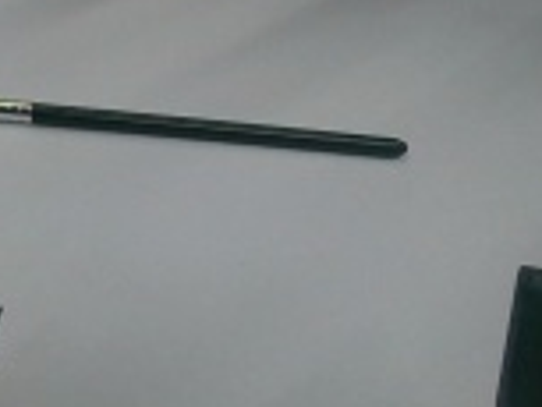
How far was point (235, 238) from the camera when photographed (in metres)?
0.211

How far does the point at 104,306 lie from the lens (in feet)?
0.614

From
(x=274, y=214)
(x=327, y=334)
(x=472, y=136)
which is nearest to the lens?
(x=327, y=334)

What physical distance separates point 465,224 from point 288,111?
0.218 feet

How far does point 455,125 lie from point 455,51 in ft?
0.144

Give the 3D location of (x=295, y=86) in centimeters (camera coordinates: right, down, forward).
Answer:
(0.7, -3.9, 26.5)

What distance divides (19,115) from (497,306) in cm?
14.9

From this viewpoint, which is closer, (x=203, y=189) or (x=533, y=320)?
(x=533, y=320)

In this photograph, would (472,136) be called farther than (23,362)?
Yes

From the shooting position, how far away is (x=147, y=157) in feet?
0.750

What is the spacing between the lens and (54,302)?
0.607 ft

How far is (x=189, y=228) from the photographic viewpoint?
0.211m

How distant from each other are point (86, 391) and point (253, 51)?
148 mm

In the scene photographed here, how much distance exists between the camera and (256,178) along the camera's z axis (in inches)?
9.05

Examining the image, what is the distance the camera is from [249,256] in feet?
0.680

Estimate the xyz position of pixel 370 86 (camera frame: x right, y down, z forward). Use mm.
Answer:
(33, -39, 272)

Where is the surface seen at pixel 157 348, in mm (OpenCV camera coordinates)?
(-27, 35, 181)

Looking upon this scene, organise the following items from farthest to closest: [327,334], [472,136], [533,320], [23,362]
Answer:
[472,136]
[327,334]
[23,362]
[533,320]

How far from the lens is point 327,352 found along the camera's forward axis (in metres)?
0.190

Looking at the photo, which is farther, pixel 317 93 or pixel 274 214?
pixel 317 93

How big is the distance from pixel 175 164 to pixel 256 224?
1.27 inches

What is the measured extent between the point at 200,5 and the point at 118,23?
0.109ft

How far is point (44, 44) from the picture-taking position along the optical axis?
0.260m
